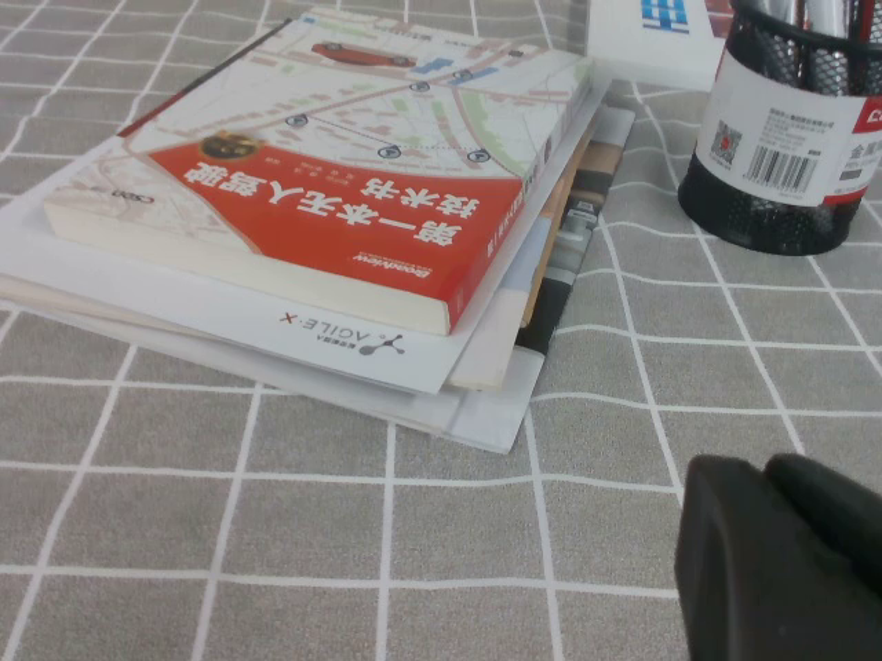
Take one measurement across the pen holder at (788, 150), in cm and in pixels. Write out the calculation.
Physical span ~ 9.9 cm
Edges: (758, 249), (819, 33)
Span in pixels = sqrt((819 - 758)**2 + (249 - 33)**2) = 224 px
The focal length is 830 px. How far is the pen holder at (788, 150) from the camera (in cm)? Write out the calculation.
Depth = focal length * physical span / span in pixels = 830 * 9.9 / 224 = 36.7 cm
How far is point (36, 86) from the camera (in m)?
0.487
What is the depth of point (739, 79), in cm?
37.0
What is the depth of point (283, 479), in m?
0.275
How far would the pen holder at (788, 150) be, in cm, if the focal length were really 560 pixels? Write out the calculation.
Depth = focal length * physical span / span in pixels = 560 * 9.9 / 224 = 24.8 cm
